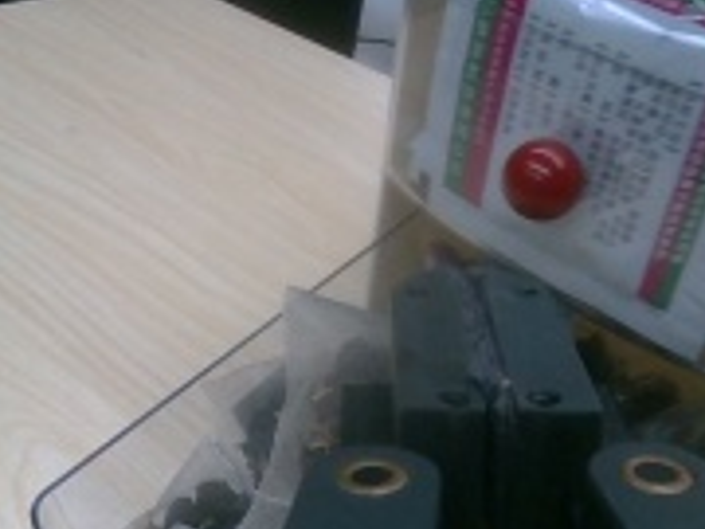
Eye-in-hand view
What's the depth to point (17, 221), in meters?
It's 0.383 meters away.
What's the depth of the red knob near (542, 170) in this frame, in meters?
About 0.175 meters.
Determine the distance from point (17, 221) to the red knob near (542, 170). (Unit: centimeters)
Around 28.0 centimeters, point to point.
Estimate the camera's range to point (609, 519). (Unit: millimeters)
I'd estimate 67 millimeters.
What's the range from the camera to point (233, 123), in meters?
I'd estimate 0.480 meters.
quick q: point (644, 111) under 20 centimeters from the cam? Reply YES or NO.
YES
